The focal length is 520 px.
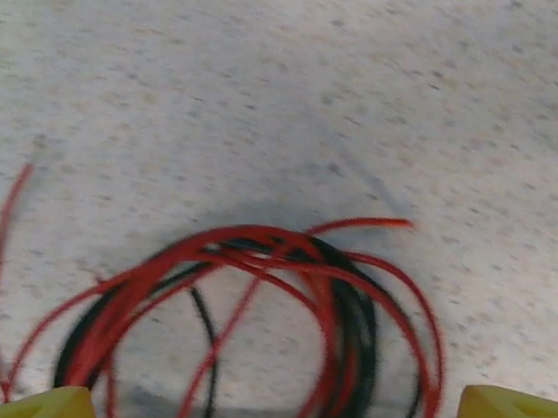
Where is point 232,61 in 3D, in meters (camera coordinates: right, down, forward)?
(-0.022, -0.069, 0.243)

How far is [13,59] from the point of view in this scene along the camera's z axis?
0.892ft

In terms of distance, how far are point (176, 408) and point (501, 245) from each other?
0.497ft

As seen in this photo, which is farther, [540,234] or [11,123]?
[11,123]

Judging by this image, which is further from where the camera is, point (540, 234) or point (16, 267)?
point (16, 267)

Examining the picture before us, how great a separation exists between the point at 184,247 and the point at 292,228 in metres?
0.048

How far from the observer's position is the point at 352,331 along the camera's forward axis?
0.200 metres

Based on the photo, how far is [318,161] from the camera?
0.226 m

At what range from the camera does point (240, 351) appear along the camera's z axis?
219 millimetres

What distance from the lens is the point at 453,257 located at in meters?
0.207

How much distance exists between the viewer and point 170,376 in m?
0.224

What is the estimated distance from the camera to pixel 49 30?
27.0cm

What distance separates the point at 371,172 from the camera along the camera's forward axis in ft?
0.722

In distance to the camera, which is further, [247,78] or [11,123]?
[11,123]

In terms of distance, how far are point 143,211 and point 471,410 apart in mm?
183

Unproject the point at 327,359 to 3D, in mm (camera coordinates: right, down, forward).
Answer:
(19, 60, 204)

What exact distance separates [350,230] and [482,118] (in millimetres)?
71

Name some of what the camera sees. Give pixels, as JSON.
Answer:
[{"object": "cables", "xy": [239, 348]}]
